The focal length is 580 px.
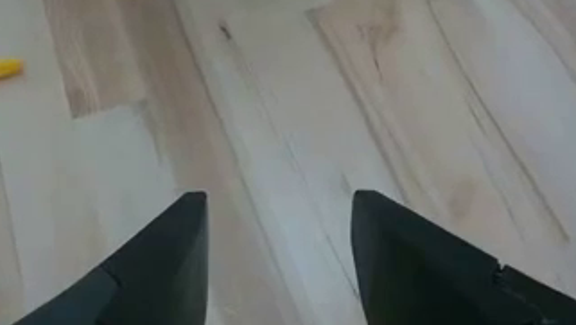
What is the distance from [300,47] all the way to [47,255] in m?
0.188

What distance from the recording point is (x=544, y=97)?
0.361 meters

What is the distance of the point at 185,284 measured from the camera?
0.078 m

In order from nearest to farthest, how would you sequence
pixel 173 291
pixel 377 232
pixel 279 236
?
pixel 173 291 < pixel 377 232 < pixel 279 236

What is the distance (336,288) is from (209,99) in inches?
4.94

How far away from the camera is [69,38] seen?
34.1cm

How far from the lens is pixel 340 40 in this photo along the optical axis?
0.362 metres

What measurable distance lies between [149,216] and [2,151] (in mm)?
91

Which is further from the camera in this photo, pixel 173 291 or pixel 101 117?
pixel 101 117

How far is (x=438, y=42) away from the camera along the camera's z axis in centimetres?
36.9

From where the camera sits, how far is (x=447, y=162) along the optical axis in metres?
0.336

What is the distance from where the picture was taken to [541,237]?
32.5 cm

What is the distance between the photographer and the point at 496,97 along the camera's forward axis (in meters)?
0.358

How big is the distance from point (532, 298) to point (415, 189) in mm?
261

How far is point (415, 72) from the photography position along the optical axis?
359 mm

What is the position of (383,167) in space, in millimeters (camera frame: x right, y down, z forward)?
(51, 2, 331)

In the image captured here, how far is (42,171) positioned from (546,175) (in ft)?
0.910

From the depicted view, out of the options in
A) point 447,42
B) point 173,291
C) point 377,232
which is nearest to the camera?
point 173,291

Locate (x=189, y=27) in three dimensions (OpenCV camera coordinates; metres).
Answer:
(-0.062, -0.084, 0.354)

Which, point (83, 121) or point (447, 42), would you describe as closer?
point (83, 121)

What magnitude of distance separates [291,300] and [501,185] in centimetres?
13.3

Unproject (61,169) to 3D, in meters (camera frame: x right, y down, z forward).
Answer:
(-0.123, 0.004, 0.308)

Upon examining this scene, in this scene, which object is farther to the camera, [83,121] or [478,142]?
[478,142]
